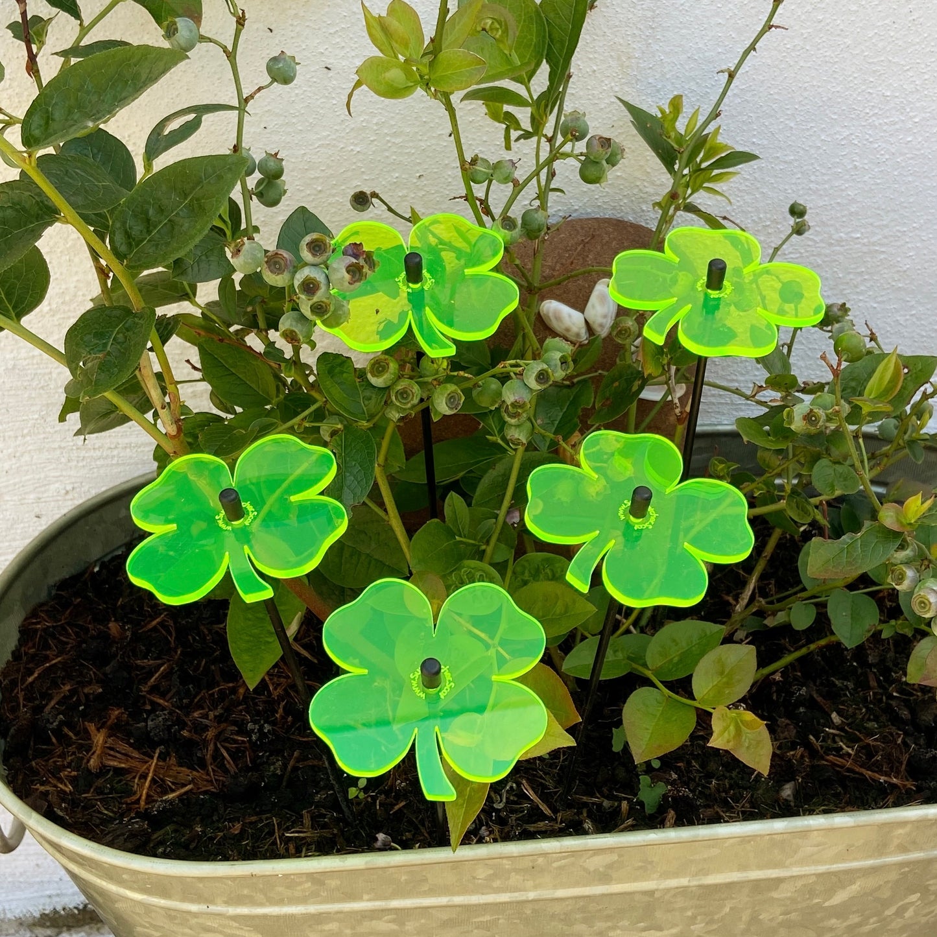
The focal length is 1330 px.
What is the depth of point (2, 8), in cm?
56.6
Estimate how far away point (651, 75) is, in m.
0.64
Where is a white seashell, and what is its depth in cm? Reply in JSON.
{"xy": [600, 309], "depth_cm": 61.6}
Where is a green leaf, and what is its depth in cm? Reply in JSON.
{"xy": [93, 93], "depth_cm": 40.4}
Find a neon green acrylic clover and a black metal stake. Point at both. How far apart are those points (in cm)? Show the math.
Neon green acrylic clover: at (431, 684), depth ≈ 42.0 cm
Black metal stake: at (288, 657), depth ≈ 48.0 cm
Offset across the image ≈ 5.3 cm
Depth offset = 48.0 - 42.0 = 6.0 cm
Total distance = √(offset across the image² + depth offset²) = √(5.3² + 6.0²) = 8.0 cm
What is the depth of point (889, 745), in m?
0.59
